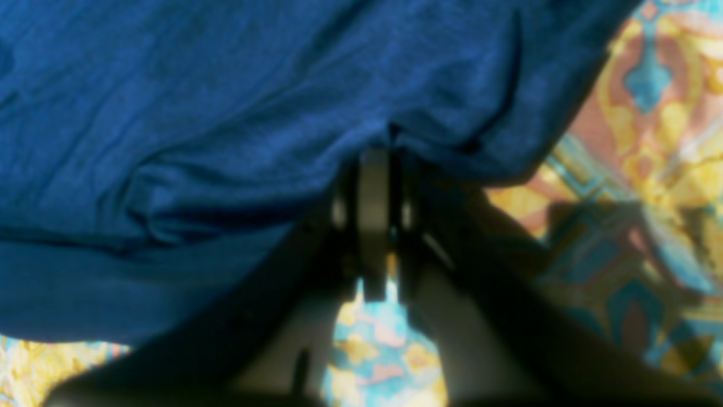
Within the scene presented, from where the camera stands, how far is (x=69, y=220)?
0.688 ft

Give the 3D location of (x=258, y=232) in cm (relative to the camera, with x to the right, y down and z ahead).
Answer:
(-4.7, 1.3, 16.8)

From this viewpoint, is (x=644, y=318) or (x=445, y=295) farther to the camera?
(x=644, y=318)

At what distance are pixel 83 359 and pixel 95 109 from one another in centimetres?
13.7

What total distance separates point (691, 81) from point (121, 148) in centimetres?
24.6

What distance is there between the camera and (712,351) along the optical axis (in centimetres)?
11.2

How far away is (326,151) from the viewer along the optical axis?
0.497ft

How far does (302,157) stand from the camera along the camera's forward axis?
15.5 cm

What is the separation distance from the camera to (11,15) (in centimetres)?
23.8

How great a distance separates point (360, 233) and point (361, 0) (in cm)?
11.1

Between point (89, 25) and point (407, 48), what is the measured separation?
0.194 metres

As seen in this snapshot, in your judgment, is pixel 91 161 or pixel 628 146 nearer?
pixel 628 146

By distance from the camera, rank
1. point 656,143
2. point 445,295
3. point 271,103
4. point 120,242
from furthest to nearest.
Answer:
point 120,242 → point 271,103 → point 656,143 → point 445,295

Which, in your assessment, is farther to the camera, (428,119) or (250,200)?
(250,200)

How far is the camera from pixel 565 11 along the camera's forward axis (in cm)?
12.1

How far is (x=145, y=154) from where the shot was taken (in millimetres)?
185

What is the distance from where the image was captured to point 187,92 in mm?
178

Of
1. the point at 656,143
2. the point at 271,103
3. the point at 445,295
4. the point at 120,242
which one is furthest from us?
the point at 120,242

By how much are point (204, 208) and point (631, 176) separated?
17.5 centimetres

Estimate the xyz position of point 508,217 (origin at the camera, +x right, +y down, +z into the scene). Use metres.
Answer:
(0.056, 0.005, 0.132)

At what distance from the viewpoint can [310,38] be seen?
6.12 inches

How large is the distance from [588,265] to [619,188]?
0.029m

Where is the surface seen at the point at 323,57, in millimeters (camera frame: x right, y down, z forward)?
(-16, -61, 150)
